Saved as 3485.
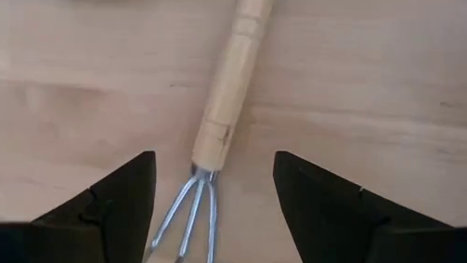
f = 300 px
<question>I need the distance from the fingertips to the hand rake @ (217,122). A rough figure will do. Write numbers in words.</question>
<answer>four centimetres</answer>
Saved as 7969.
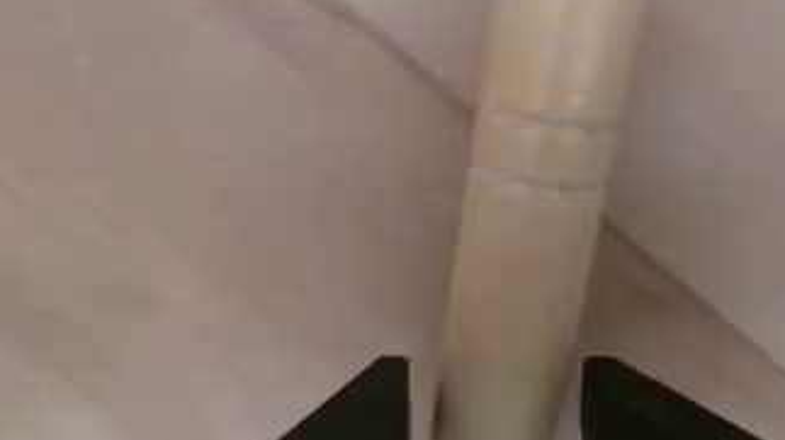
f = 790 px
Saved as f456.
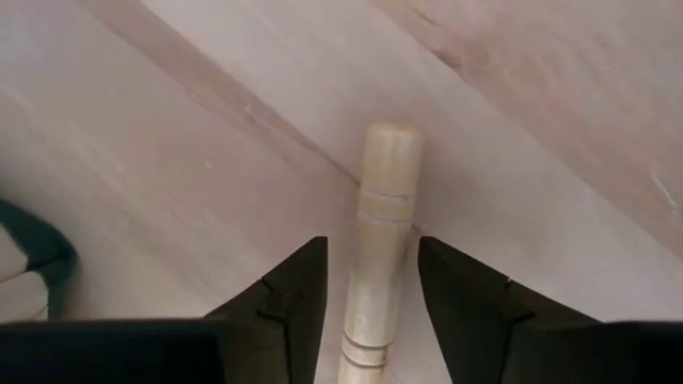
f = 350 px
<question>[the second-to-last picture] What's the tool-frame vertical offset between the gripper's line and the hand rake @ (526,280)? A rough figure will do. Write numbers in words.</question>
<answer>two centimetres up</answer>
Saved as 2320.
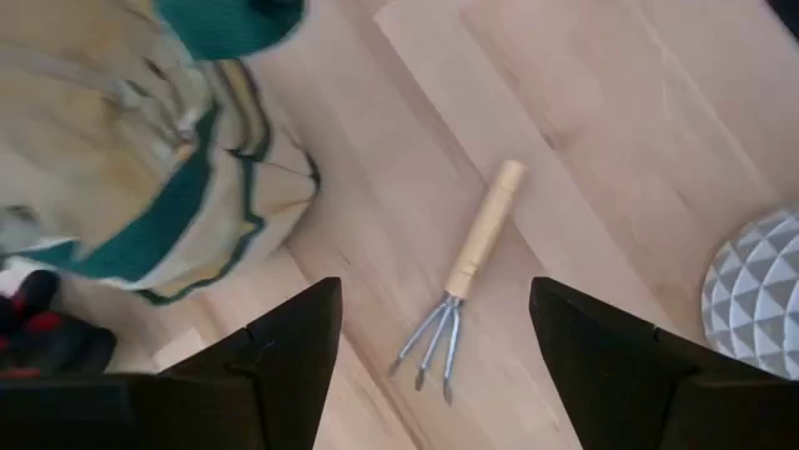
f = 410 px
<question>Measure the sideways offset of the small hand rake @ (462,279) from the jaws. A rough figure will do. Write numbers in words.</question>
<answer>three centimetres to the right</answer>
